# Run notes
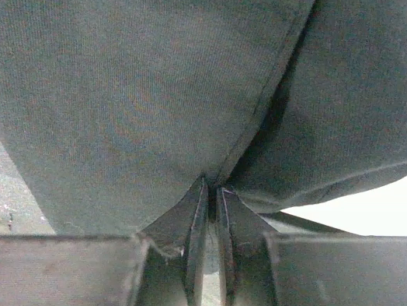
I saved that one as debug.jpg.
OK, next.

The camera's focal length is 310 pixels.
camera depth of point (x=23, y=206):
20.7 cm
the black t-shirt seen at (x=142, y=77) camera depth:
12.1 cm
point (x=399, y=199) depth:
13.5 cm
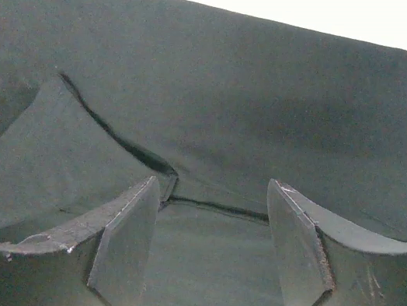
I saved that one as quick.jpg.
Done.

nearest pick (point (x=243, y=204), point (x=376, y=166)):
point (x=376, y=166)
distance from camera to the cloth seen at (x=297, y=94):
19.2 cm
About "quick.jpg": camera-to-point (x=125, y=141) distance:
23.2 cm
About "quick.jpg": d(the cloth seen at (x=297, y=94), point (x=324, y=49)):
3.0 cm
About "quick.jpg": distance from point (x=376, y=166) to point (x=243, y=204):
9.6 cm
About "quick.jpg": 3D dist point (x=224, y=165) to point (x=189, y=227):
6.3 cm
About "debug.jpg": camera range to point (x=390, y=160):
10.3 cm
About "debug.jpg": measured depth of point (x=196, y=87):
11.7 cm
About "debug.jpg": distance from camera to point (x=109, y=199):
16.5 cm
